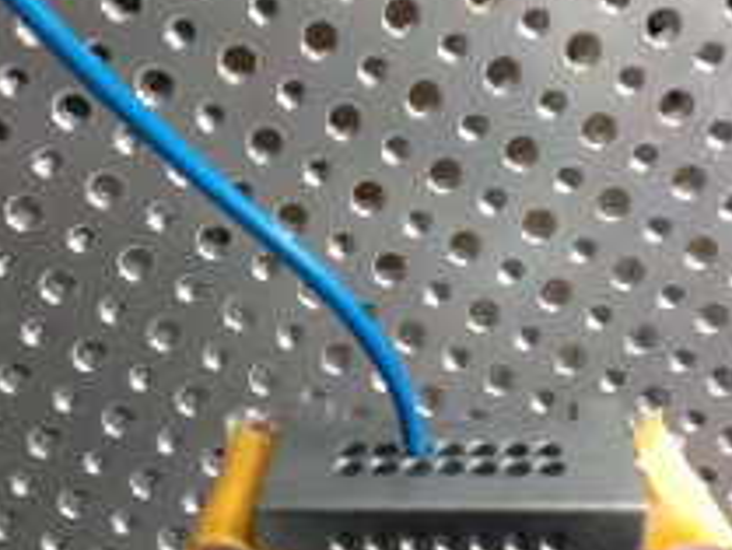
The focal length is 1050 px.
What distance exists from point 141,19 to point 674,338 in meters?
0.160

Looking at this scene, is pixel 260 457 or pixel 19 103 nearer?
pixel 260 457

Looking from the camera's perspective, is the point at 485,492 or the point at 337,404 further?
the point at 337,404

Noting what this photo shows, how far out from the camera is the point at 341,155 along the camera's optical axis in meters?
0.262

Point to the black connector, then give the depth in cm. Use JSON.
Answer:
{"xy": [453, 502], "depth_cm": 10.7}

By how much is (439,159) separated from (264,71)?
49 millimetres

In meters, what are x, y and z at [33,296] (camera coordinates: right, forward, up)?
(-0.083, 0.270, -0.005)

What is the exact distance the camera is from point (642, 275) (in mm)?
279

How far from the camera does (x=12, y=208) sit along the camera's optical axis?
10.35 inches

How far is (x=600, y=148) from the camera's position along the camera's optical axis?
265 millimetres

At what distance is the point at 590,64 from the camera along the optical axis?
0.848 feet

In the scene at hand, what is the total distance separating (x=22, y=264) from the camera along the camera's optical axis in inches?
10.52

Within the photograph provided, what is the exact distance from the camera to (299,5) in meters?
0.248

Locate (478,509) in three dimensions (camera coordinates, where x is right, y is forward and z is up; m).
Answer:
(0.011, 0.106, -0.024)

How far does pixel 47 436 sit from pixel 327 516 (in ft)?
0.657

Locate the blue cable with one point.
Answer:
[120, 85]

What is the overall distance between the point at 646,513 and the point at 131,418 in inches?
8.07

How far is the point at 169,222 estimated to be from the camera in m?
0.268

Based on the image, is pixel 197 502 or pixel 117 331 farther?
pixel 197 502
